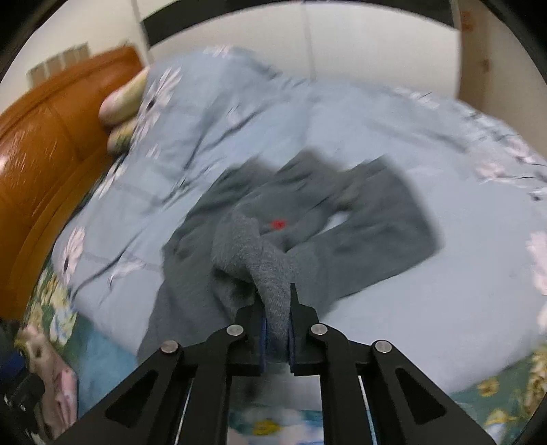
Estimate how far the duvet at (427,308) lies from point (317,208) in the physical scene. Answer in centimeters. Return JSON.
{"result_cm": 16.9}
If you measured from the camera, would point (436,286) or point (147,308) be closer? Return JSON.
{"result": "point (436,286)"}
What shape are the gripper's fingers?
They are long and narrow, tapering to pointed tips.
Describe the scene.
A crumpled dark grey cloth lies on pale blue-grey fabric with a floral print. Black gripper fingers reach in from the bottom, and a brown wooden surface is visible on the left.
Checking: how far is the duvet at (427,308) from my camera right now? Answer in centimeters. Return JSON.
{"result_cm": 16.6}
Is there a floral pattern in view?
Yes, there is.
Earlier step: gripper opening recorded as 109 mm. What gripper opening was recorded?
The recorded gripper opening was 109 mm.
